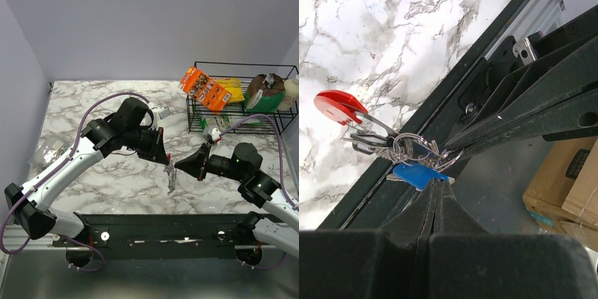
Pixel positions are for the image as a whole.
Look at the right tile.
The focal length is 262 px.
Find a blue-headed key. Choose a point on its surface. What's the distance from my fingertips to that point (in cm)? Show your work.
Where the fingertips would meet: at (438, 183), depth ≈ 14.9 cm
Blue-headed key: at (413, 175), depth ≈ 16.6 cm
Ahead = object depth − fingertip depth = 16.6 − 14.9 = 1.7 cm
Right of the fingertips ≈ -1.7 cm
Down from the fingertips ≈ -0.2 cm
Total distance = √(ahead² + right² + down²) = √(1.7² + (-1.7)² + (-0.2)²) = 2.4 cm
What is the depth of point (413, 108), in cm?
43.1
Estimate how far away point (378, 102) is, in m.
0.391
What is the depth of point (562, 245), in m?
0.033
